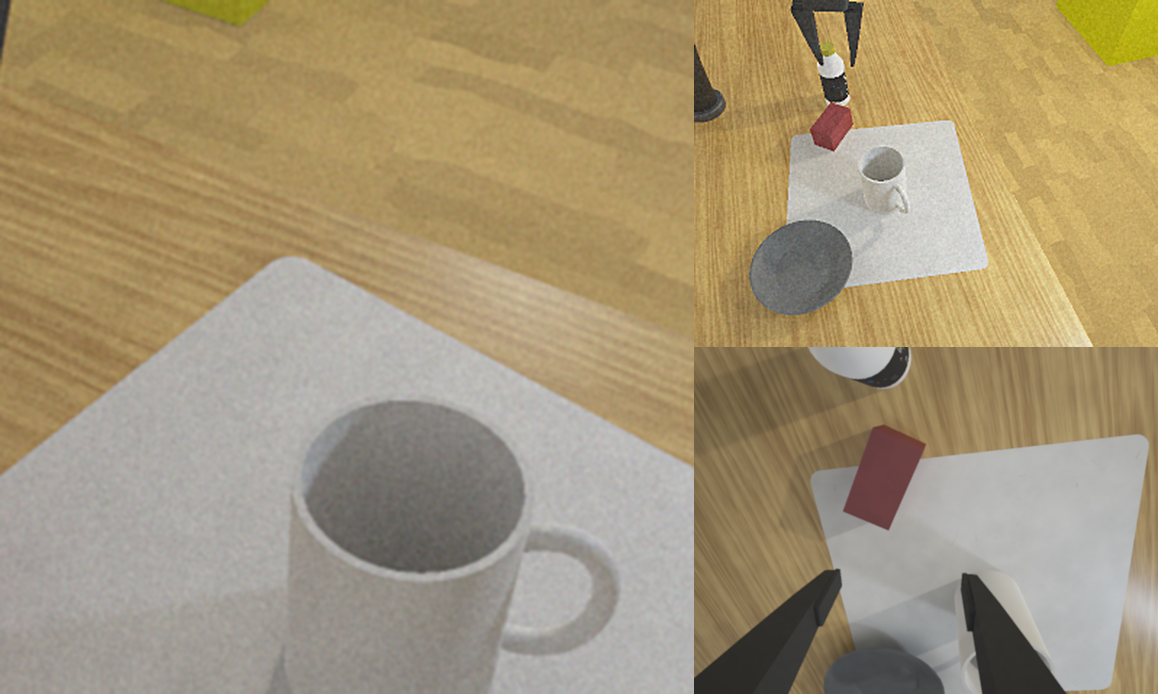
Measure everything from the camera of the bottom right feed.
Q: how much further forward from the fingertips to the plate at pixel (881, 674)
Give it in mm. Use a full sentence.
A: The approach depth from the fingertips to the plate at pixel (881, 674) is about 175 millimetres.
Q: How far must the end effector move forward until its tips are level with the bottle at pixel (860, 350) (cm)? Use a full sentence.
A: The fingertips would draw level with the bottle at pixel (860, 350) after a forward move of 7.6 centimetres.
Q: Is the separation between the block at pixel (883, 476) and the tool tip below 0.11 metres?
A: No.
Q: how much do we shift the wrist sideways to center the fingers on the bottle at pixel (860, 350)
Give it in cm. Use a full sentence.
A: The lateral shift required before the jaws line up with the bottle at pixel (860, 350) is 2.7 centimetres to the left.
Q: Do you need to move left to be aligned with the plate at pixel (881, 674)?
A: Yes.
